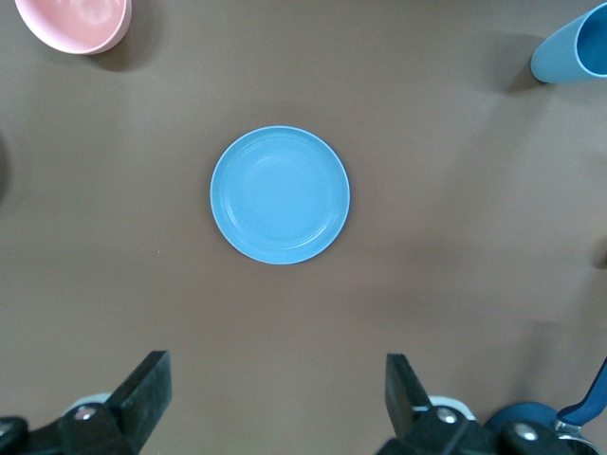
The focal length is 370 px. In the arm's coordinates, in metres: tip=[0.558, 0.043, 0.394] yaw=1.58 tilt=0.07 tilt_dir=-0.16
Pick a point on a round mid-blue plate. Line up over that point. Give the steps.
Round mid-blue plate: pixel (279, 182)
Where the gripper would land: (299, 220)
Error right in the image ≈ -0.028 m
Error up in the image ≈ 0.057 m
Image right, in the arm's axes = (cos(yaw), sin(yaw)) = (cos(1.58), sin(1.58)) = (-0.009, 1.000)
Image up, in the arm's axes = (-sin(yaw), cos(yaw)) = (-1.000, -0.009)
Move = error right * image right + error up * image up = -0.028 * (-0.009, 1.000) + 0.057 * (-1.000, -0.009) = (-0.057, -0.029) m
Goal = tip + move = (0.558, 0.043) + (-0.057, -0.029) = (0.501, 0.014) m
Distance to move = sqrt((-0.057)^2 + (-0.029)^2) = 0.064 m
Lined up before the move (within 0.02 m)? 0.064 >= 0.02, so no
